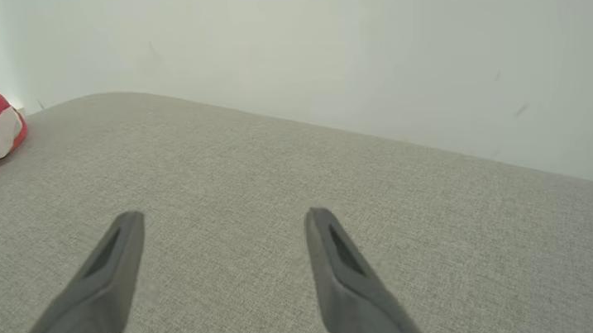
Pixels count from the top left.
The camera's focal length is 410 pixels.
### Compared with point (x=308, y=65), is point (x=169, y=287) closer to the camera?
yes

### Work out which of point (x=370, y=57) and point (x=37, y=296) is closer to the camera.
point (x=37, y=296)

### If I drew a straight line from point (x=590, y=307) to point (x=370, y=57), how long would it be (inches)? Round it.
16 inches

### How much farther off is point (x=33, y=148) than point (x=227, y=218) (inches)? Round it.
4 inches

